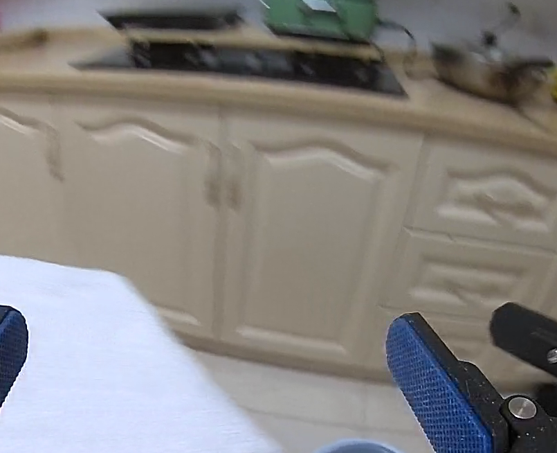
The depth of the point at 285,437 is 103.3 centimetres.
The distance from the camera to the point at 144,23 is 91.9 centimetres.
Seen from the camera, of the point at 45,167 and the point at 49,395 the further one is the point at 45,167.
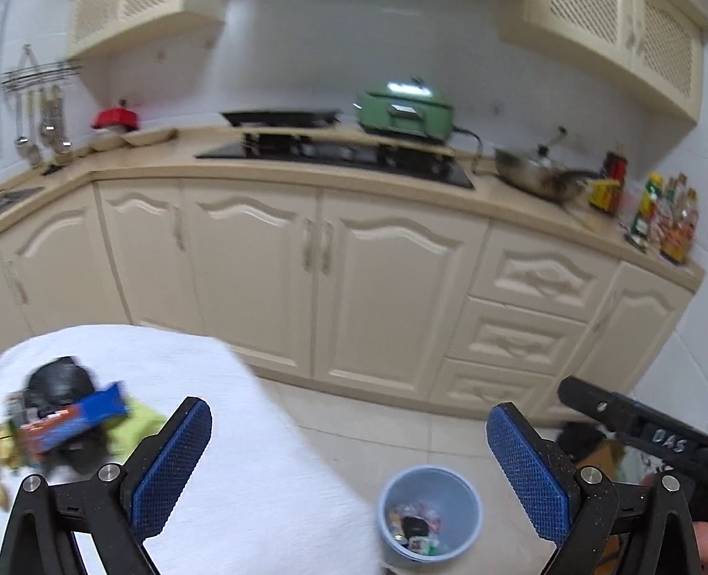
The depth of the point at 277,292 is 96.0 centimetres.
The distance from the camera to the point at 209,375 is 30.8 centimetres.
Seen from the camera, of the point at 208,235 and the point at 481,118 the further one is the point at 481,118.
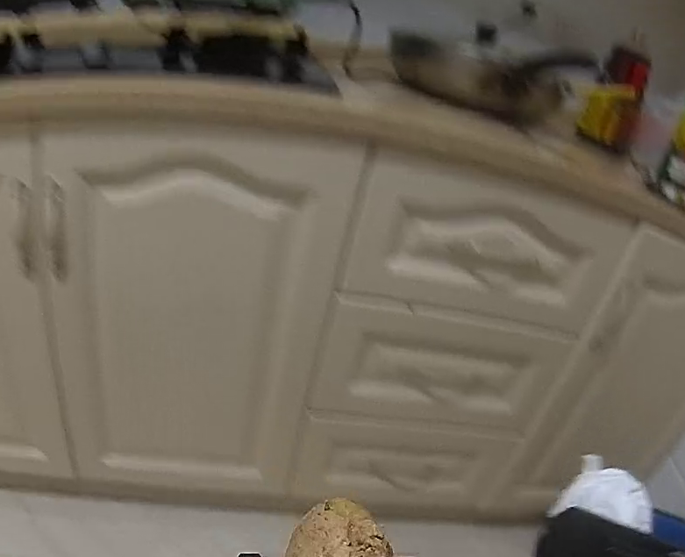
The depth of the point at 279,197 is 70.2 centimetres.
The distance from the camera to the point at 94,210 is 68.1 centimetres.
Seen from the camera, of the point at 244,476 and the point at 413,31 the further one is the point at 413,31.
